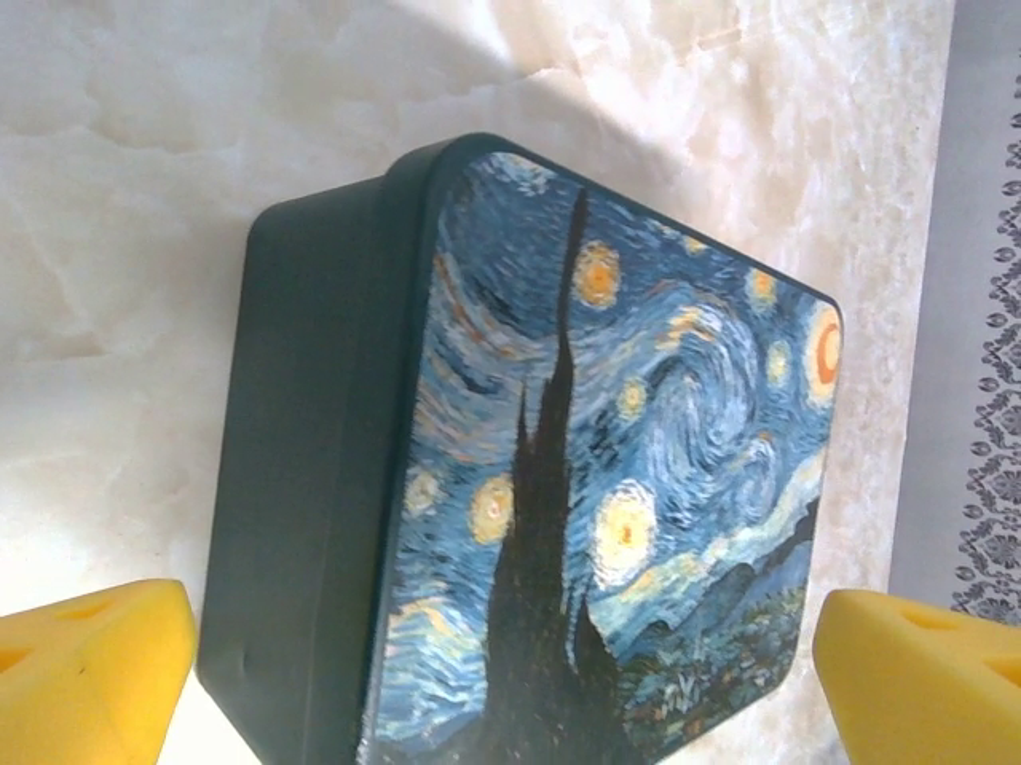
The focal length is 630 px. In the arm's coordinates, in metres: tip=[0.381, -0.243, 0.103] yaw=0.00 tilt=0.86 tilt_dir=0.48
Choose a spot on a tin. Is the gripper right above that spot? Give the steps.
Tin: at (543, 462)
Spot straight below the gripper: (454, 593)
Error right in the image ~ 0.020 m
Error up in the image ~ 0.019 m
Image right, in the arm's axes = (cos(yaw), sin(yaw)) = (cos(0.00), sin(0.00)) = (1.000, 0.000)
Image up, in the arm's axes = (-sin(yaw), cos(yaw)) = (0.000, 1.000)
Move = error right * image right + error up * image up = 0.020 * (1.000, 0.000) + 0.019 * (0.000, 1.000) = (0.020, 0.019) m
New position = tip + move = (0.381, -0.243) + (0.020, 0.019) = (0.401, -0.224) m
Distance to move = sqrt(0.020**2 + 0.019**2) = 0.028 m
Lined up (within 0.02 m)? 0.028 >= 0.02, so no
